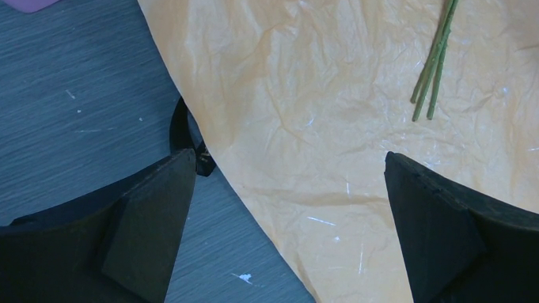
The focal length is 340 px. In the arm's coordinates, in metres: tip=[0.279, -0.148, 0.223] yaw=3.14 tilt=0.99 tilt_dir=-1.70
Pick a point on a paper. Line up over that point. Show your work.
Paper: at (291, 9)
Going straight down, the gripper lands at: (253, 153)
Gap right in the picture ≈ 0.032 m
Gap up in the picture ≈ 0.136 m
Picture right, in the arm's axes = (cos(yaw), sin(yaw)) = (cos(3.14), sin(3.14)) = (-1.000, 0.002)
Picture up, in the arm's axes = (-sin(yaw), cos(yaw)) = (-0.002, -1.000)
Move = gap right × picture right + gap up × picture up = 0.032 × (-1.000, 0.002) + 0.136 × (-0.002, -1.000) = (-0.032, -0.136) m
Target = tip + move = (0.279, -0.148) + (-0.032, -0.136) = (0.247, -0.284) m
Length of the move = √((-0.032)² + (-0.136)²) = 0.140 m
Lined up before moving (within 0.02 m)? 0.140 ≥ 0.02, so no
